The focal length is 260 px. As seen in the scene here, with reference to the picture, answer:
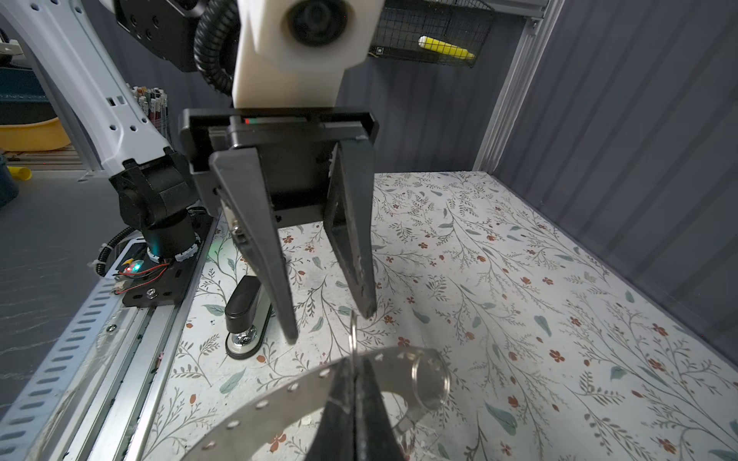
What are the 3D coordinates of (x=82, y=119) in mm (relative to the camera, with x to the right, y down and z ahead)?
(-316, -113, 300)

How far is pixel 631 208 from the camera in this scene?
0.480m

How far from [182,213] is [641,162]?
0.772 meters

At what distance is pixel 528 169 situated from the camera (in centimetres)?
68.5

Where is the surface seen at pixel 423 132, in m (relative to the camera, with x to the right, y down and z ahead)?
(0.190, -0.239, 0.723)

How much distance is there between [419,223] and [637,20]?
1.639ft

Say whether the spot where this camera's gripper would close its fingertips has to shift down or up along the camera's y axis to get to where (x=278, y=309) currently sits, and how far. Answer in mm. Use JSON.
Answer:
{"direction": "up", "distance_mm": 18}

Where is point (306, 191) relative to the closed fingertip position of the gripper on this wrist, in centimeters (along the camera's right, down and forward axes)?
(-3.0, -6.9, 6.8)

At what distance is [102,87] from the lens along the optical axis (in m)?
0.291

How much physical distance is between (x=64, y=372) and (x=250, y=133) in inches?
13.81

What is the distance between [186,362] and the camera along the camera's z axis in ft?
0.961

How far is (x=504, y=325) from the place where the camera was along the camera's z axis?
1.200 feet

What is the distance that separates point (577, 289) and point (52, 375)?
708 millimetres

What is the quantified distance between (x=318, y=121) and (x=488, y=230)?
507 millimetres

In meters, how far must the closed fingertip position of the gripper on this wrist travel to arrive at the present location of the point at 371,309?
0.030

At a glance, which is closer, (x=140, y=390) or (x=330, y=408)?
(x=330, y=408)

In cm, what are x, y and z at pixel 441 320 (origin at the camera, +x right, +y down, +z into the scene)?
(12.1, 12.8, 36.3)

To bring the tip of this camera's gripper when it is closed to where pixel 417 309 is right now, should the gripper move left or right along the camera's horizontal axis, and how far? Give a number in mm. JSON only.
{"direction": "right", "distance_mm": 91}

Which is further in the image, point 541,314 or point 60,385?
point 541,314

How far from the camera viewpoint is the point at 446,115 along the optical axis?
708 mm

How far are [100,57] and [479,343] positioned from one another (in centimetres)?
55.7

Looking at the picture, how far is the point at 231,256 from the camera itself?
0.424 metres

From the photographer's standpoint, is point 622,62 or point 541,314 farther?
point 622,62

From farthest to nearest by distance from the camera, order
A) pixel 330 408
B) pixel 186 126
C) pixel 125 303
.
pixel 125 303 > pixel 186 126 > pixel 330 408

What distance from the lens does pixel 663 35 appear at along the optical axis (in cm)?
42.5

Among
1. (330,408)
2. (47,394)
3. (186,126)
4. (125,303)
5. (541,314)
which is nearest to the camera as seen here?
(330,408)

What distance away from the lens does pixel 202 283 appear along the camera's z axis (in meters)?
0.378
